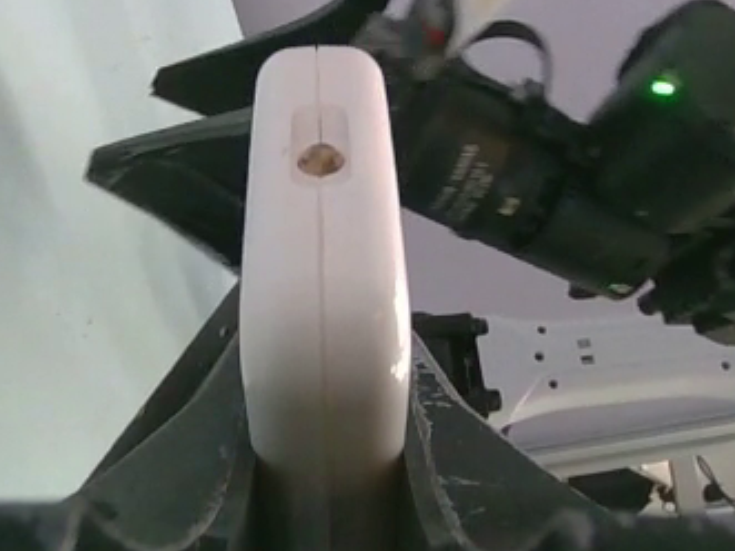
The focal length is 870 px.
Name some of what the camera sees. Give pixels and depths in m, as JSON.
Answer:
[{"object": "remote control", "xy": [323, 232], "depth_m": 0.095}]

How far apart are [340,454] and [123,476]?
23 millimetres

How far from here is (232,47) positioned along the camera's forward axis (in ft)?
1.205

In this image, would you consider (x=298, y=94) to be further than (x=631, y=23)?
No

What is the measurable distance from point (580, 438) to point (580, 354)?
1.130 ft

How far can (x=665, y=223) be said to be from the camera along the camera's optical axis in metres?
0.303

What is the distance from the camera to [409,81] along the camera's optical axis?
27.4cm

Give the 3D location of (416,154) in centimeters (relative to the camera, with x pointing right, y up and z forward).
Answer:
(1.7, 4.2, 29.8)

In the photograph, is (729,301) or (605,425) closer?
(729,301)

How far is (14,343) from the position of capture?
354 millimetres

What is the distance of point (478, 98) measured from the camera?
0.973ft

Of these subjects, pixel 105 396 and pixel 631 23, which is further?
pixel 631 23

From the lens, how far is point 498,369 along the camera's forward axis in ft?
1.753

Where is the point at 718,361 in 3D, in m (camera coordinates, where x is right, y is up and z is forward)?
(0.215, -0.052, 0.540)

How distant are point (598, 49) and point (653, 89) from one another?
0.525 meters

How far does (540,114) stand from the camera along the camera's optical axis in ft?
1.000

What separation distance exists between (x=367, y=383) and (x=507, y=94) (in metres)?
0.232

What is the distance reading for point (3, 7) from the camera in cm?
39.1
